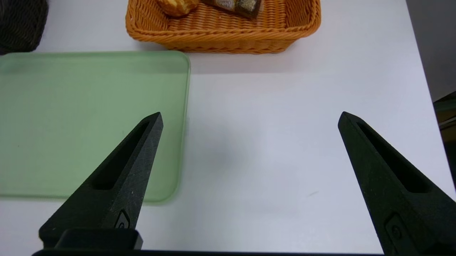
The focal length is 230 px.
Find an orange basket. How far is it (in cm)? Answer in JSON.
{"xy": [211, 31], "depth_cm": 33.2}
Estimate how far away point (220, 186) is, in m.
0.350
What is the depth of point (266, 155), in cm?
36.0
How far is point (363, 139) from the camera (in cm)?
9.6
